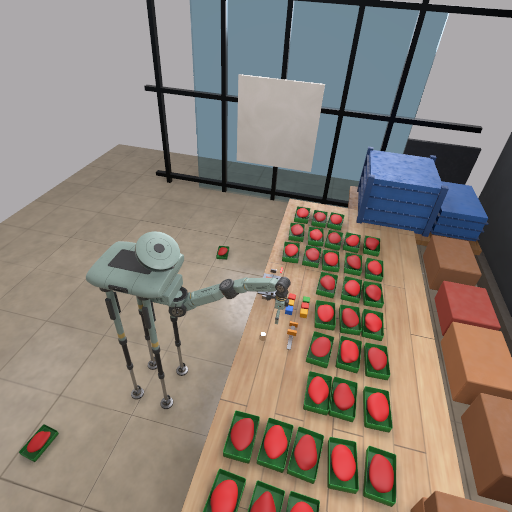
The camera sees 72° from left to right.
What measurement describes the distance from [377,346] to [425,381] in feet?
1.03

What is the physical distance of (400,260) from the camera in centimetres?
291.3

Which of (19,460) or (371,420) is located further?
(19,460)

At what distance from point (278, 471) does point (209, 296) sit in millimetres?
970

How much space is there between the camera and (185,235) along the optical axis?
446.6cm

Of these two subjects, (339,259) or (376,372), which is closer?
(376,372)

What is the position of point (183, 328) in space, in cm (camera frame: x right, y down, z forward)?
(-67.8, 67.8, 331.5)

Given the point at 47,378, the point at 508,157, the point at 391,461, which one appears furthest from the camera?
the point at 508,157

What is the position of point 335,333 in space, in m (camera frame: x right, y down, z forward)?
(0.511, 0.498, 2.278)

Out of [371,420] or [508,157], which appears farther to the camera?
[508,157]

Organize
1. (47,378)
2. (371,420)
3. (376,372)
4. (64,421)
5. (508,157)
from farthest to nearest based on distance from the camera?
(508,157) > (47,378) > (64,421) > (376,372) > (371,420)

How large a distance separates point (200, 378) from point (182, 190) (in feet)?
10.57

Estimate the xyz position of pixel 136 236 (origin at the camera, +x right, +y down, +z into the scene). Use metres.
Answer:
(-1.481, -0.242, 4.395)

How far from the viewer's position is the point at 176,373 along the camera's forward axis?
2.94 m

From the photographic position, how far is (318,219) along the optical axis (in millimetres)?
3228

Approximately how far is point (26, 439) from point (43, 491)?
1.337ft

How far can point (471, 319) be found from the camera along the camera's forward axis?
7.192 feet

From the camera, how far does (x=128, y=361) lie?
8.166 ft

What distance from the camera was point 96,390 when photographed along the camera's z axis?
2789 millimetres

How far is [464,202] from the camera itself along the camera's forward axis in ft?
10.73

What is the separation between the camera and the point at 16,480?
228.2cm

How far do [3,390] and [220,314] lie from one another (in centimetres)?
182.6

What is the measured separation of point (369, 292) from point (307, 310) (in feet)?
1.61
